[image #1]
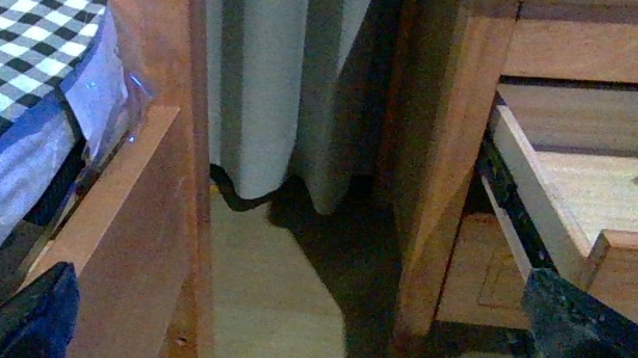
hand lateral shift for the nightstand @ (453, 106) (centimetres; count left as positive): -16.3
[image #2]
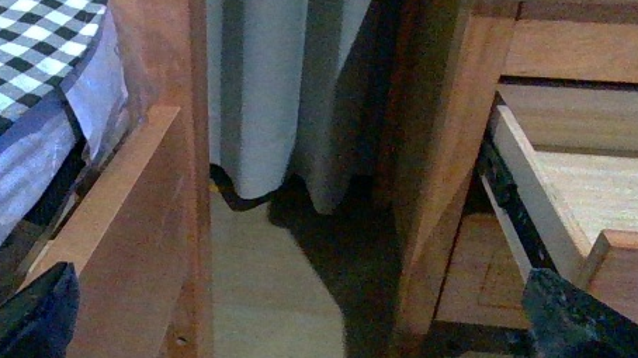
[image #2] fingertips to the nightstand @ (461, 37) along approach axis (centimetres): 35.6
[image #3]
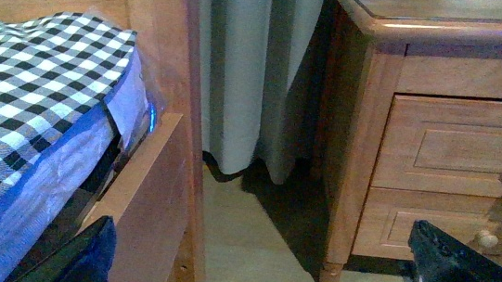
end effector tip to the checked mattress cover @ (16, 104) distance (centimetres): 19.5
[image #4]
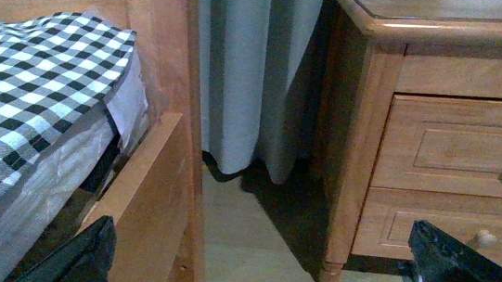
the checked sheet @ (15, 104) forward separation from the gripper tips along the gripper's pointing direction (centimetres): 13.6
